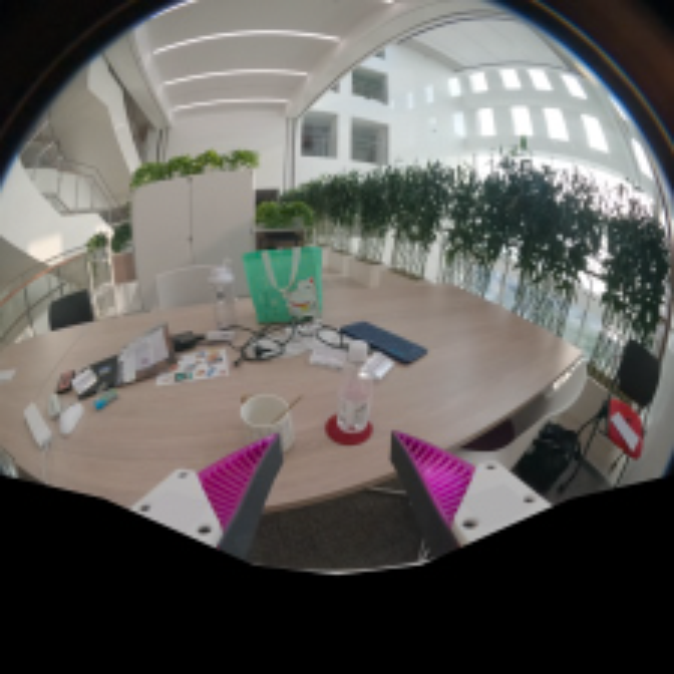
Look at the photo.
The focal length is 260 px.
**Question:** Give a pixel on a round wooden table, and its distance along the optical axis in inches. Answer "N/A" if you can't see it.
**Answer:** (452, 356), 29.4 inches

**Question:** closer one? point (335, 552) / point (398, 416)
Answer in a sentence.
**Answer:** Of point (335, 552) and point (398, 416), the shallower in depth is point (398, 416).

**Question:** Find the distance between the dark blue folder and the camera. Use inches. Answer in a sentence. Answer "N/A" if you can't see it.
**Answer:** The estimated depth of the dark blue folder from the camera is 31.2 inches.

**Question:** Is there a red coaster in view? (Y/N)
**Answer:** Y

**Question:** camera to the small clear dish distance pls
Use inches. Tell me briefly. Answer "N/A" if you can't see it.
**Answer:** N/A

**Question:** Point to the green bag, then give the depth in inches. Answer "N/A" if you can't see it.
**Answer:** (284, 287), 33.8 inches

